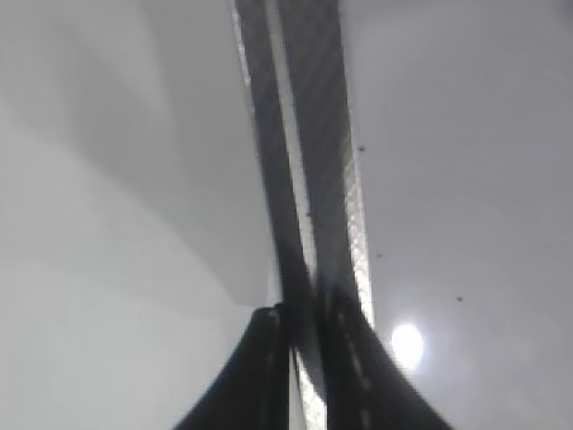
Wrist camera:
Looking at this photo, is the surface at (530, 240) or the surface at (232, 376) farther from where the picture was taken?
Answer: surface at (530, 240)
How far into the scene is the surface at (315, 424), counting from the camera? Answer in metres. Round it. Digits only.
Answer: 0.13
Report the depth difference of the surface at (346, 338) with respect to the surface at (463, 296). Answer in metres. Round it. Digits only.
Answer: -0.03
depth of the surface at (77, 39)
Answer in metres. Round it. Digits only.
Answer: 0.11
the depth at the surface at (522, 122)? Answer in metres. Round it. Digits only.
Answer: 0.12
